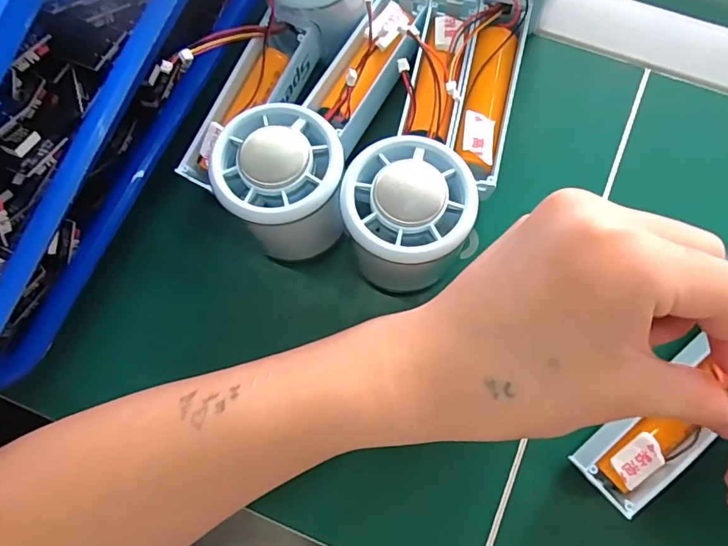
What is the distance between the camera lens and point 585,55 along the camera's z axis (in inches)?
10.96

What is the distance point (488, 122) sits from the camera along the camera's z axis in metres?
0.236

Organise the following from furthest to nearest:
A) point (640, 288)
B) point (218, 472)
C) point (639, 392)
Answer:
point (218, 472)
point (639, 392)
point (640, 288)

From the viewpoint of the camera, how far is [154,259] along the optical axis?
257 millimetres

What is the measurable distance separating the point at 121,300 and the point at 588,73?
0.286m

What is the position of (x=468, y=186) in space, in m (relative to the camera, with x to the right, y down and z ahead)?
(0.045, -0.037, 0.204)

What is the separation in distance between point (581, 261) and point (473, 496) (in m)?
0.149

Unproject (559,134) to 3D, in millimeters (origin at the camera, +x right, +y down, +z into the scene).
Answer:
(110, -78, 269)

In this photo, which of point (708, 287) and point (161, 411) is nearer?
point (708, 287)

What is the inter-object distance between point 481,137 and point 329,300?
11.4 cm

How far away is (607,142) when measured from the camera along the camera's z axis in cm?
26.4

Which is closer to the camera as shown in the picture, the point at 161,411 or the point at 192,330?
the point at 161,411

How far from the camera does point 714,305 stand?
138 millimetres

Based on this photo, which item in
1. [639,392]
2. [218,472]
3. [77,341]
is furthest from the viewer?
[77,341]

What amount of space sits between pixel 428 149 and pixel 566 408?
4.70 inches

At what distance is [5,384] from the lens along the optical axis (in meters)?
0.237

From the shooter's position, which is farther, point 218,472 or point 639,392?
point 218,472

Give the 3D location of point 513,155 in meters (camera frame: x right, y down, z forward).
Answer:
(0.083, -0.065, 0.266)

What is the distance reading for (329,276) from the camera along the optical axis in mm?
258

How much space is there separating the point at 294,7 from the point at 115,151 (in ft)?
0.408

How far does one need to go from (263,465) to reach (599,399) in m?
0.127

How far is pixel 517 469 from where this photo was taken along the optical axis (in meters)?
0.233

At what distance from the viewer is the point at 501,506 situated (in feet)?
0.756
